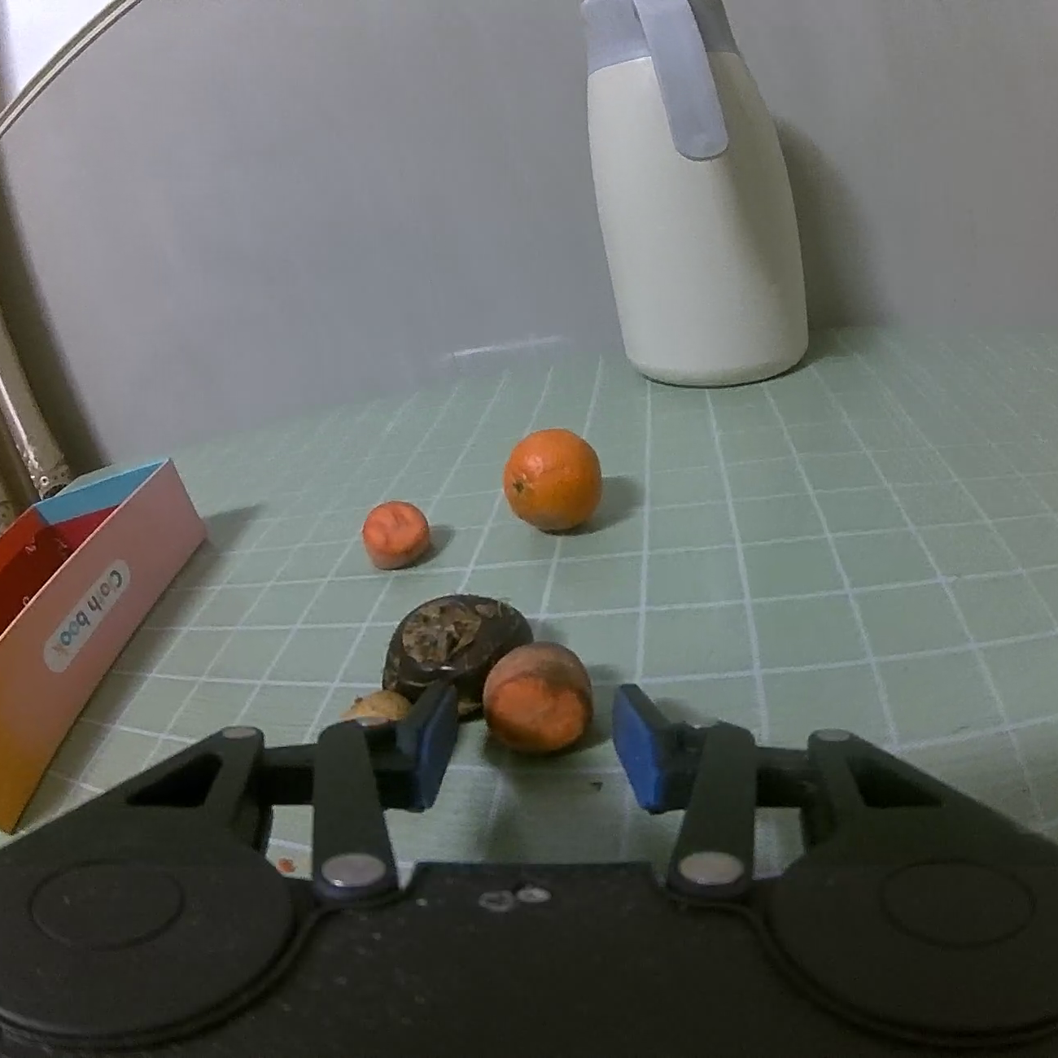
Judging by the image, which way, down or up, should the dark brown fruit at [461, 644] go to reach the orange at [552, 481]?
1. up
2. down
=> 1.
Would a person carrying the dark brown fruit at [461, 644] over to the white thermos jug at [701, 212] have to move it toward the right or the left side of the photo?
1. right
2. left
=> 1.
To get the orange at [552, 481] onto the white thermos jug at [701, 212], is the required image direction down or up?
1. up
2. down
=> 1.
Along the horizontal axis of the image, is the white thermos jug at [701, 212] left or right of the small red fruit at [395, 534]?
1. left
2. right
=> 2.
